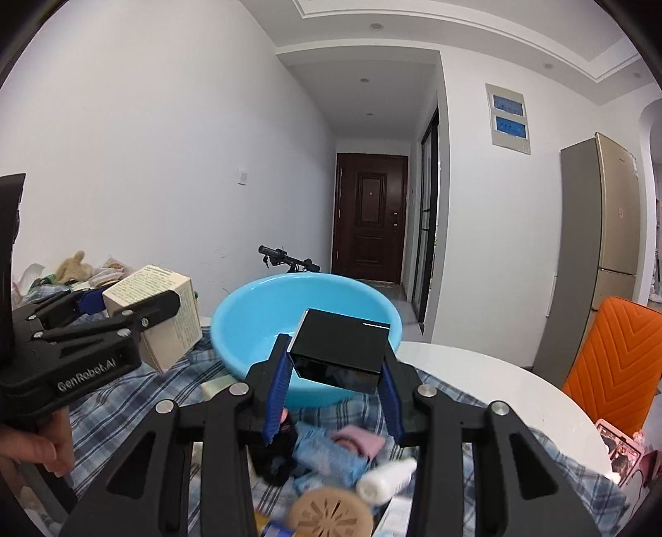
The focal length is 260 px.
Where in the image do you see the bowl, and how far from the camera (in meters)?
(248,326), 0.452 meters

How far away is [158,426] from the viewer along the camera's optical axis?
0.051m

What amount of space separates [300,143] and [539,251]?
7.465ft

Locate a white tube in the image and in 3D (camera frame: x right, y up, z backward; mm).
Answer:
(387, 481), at (55, -192, -179)

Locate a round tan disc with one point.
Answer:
[328, 512]

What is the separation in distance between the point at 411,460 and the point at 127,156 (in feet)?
3.521

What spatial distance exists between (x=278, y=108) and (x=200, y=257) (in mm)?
1359

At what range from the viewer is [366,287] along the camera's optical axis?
1.595ft

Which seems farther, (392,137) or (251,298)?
(392,137)

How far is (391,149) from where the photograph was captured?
3.712m

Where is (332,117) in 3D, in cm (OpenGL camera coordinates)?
(4.4, 216.9, -297.2)

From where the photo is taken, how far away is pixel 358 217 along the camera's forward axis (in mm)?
4096

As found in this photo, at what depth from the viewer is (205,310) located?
118.7 cm

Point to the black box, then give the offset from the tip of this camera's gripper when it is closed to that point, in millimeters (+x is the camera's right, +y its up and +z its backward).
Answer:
(341, 345), offset (4, 9, 28)

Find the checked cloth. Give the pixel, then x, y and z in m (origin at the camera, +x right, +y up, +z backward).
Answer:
(174, 384), at (-0.257, -0.179, -0.339)

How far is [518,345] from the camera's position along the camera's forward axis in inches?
57.51

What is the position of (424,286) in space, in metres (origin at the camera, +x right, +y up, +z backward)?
(1.016, -0.101, -2.595)

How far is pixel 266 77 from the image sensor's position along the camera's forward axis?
1351 millimetres

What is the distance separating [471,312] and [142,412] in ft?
5.746

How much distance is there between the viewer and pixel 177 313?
0.158 metres

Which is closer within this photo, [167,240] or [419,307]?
[167,240]

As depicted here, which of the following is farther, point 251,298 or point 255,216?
point 255,216

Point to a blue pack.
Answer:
(326, 455)
